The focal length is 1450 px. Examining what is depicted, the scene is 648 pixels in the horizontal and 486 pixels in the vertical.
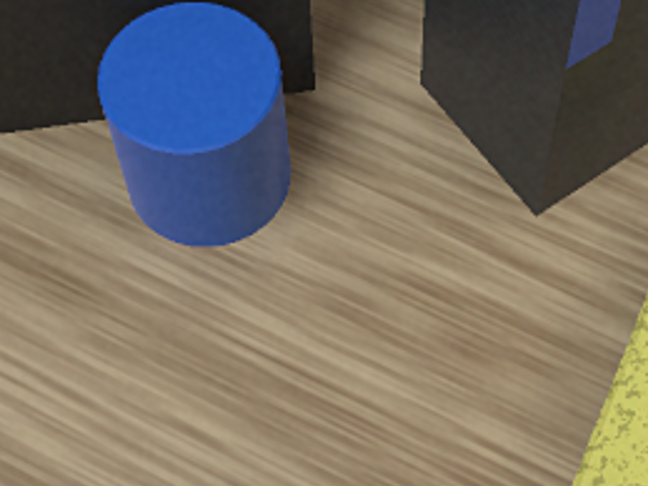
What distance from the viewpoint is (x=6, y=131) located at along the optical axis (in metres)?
0.467

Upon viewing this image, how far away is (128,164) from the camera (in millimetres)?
417

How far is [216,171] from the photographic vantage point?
0.407m

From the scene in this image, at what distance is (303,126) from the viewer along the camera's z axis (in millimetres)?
465

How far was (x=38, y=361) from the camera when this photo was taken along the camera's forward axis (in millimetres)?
431
